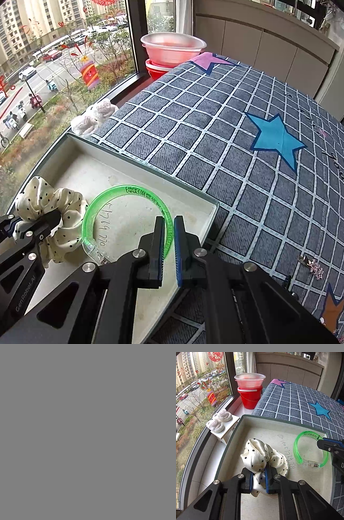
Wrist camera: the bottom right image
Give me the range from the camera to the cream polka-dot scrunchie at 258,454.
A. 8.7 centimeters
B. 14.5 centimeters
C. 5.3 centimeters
A
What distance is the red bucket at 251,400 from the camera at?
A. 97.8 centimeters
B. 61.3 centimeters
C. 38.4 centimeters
A
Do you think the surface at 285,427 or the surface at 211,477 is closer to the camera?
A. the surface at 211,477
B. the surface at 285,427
B
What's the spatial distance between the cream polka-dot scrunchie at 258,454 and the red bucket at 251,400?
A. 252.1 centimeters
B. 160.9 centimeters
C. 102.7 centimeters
C
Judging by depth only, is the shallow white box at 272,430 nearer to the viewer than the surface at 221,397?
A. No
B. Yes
B
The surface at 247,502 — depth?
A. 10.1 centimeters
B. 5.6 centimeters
A
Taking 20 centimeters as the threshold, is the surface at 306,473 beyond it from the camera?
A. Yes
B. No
B
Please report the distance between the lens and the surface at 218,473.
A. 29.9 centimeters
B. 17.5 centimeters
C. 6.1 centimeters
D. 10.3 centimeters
D
